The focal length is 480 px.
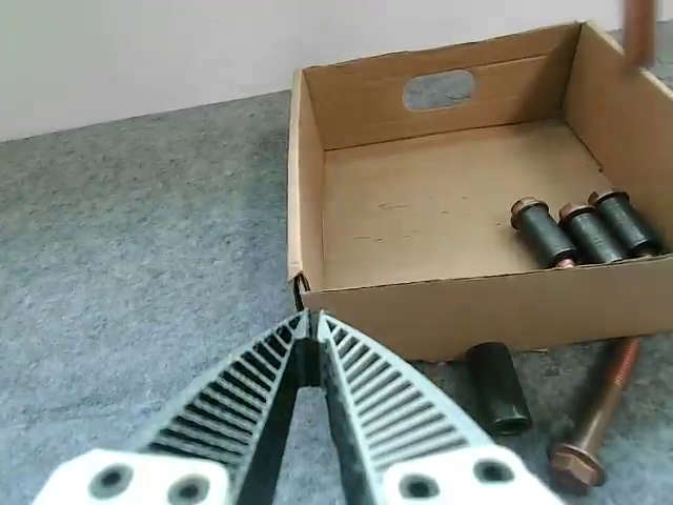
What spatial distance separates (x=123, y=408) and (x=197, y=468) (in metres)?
0.18

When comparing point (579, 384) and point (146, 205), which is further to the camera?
point (146, 205)

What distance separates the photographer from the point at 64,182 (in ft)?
1.19

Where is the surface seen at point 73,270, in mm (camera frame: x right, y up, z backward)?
(-157, -15, -294)

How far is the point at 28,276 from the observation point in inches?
11.70

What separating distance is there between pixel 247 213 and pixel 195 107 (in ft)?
0.53

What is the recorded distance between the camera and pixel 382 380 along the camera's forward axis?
3.92 inches

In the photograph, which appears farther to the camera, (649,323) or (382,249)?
(382,249)

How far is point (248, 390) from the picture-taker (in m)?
0.10

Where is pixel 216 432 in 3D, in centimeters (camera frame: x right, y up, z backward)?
(-2.0, -3.4, -8.6)

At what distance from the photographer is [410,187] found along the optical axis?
1.050ft

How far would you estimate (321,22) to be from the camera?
0.41 meters

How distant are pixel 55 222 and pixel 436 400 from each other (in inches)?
12.63

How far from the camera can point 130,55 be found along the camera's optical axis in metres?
0.42

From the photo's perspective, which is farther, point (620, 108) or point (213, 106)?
point (213, 106)

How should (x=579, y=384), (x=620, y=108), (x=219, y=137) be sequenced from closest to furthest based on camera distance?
(x=579, y=384) < (x=620, y=108) < (x=219, y=137)

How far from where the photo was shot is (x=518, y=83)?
330 mm

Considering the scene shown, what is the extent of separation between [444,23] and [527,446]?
1.156 ft

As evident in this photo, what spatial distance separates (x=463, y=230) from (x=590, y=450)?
0.458 ft

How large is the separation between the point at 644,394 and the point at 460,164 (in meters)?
0.18

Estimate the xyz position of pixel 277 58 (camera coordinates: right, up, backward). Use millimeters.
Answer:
(-46, 167, -426)

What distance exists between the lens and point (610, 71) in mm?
276

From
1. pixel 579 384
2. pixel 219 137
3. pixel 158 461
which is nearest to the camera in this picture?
pixel 158 461
